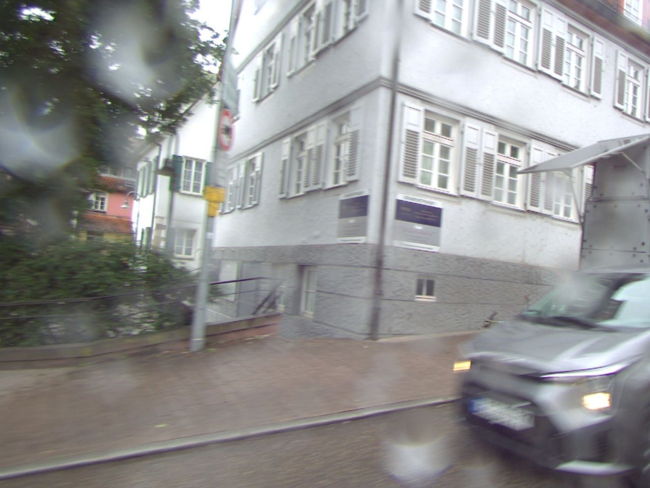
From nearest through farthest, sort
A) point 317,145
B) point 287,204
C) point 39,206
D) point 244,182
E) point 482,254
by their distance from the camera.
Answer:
point 39,206 → point 482,254 → point 317,145 → point 287,204 → point 244,182

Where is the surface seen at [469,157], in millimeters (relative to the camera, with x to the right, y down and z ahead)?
(2818, -1620, 9232)

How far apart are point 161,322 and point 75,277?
1.28 meters

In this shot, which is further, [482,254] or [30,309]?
[482,254]

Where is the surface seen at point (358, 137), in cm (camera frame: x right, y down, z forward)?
(61, -182, 869)

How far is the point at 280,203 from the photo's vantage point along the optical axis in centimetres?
1180

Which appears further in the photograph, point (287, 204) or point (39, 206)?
point (287, 204)

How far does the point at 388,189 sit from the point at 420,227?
97 centimetres

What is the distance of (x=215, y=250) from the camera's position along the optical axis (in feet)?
53.9

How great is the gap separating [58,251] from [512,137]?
8437 millimetres

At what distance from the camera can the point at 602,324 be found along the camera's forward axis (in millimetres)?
3484

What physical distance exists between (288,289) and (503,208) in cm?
490

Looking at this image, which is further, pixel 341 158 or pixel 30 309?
pixel 341 158

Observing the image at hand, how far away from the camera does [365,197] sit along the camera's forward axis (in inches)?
327

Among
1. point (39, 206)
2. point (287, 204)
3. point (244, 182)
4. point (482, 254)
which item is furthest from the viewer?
point (244, 182)

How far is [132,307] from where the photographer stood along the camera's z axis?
751cm

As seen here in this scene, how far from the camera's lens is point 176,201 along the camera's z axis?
24060mm

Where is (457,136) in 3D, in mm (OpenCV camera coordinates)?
(2548, -1983, 9155)

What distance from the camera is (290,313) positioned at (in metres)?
10.7

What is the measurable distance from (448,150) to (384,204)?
6.32ft

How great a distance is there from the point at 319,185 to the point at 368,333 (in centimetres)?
334

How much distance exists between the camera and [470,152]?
364 inches

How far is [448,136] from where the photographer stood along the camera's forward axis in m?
9.22
